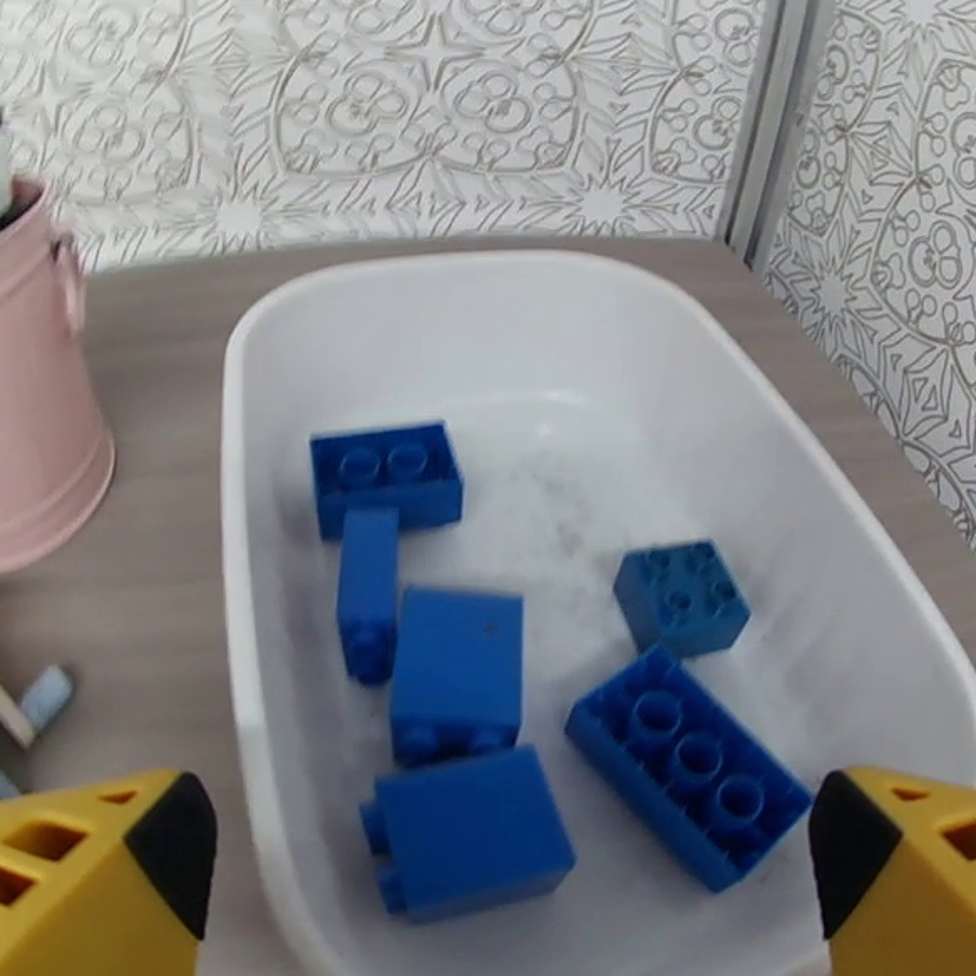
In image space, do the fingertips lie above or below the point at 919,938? Above.
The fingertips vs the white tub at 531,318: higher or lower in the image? Lower.
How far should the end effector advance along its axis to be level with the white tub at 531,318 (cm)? 20.5 cm.
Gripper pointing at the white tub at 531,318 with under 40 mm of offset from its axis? Yes.
